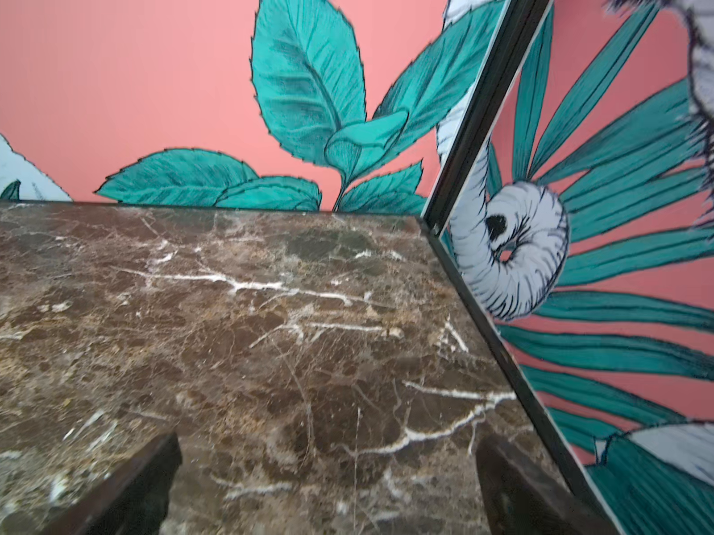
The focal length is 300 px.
- Is pixel (129, 480) further back in the scene than pixel (348, 256)? Answer in JSON.
- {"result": false}
- Is pixel (181, 343) further back in the scene than pixel (516, 73)? Answer in JSON.
- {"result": false}
- Is pixel (482, 390) further back in the scene than pixel (462, 489)? Answer in JSON.
- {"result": true}
- From the camera, how far is pixel (62, 164)? (in inches) A rough figure will do. Answer in JSON.
- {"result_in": 15}
